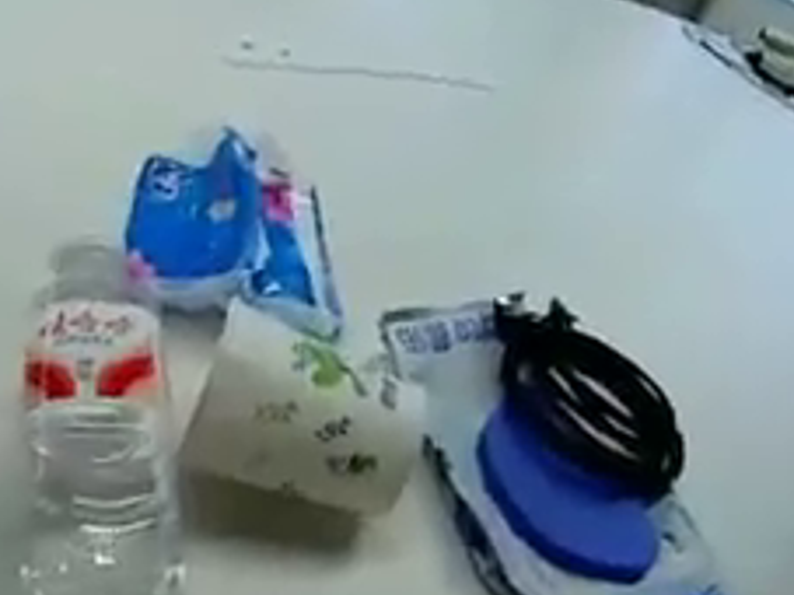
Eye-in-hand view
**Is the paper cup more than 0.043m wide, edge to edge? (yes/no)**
Yes

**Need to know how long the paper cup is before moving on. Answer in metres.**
0.077

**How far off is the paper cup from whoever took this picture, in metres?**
0.246

